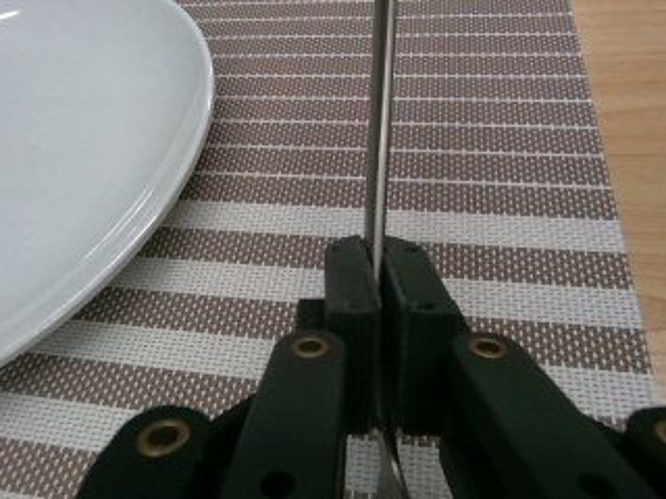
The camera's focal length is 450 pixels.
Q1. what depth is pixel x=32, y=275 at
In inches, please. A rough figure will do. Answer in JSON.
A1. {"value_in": 5}

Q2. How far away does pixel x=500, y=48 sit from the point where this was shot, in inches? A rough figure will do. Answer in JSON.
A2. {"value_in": 7}

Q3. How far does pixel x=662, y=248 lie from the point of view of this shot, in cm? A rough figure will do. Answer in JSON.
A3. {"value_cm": 13}

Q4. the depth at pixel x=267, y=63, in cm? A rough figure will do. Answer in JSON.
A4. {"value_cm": 18}

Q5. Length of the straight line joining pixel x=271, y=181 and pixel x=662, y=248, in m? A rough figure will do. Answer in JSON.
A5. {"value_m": 0.12}

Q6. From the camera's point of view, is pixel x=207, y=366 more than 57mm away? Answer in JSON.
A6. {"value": true}

